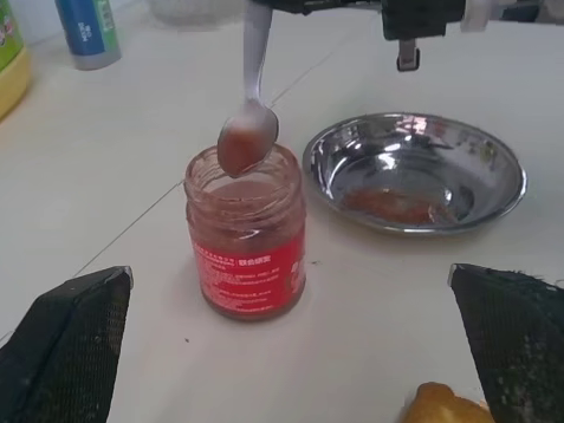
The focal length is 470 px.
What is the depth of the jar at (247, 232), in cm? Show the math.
Actual span ≈ 5.5 cm
Edges: (191, 236), (304, 228)
Apparent span = sqrt((304 - 191)^2 + (236 - 228)^2) = 113 px
Distance = focal length * actual span / apparent span = 470 * 5.5 / 113 = 22.9 cm
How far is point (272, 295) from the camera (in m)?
0.237
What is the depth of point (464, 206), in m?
0.308
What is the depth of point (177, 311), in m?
0.270
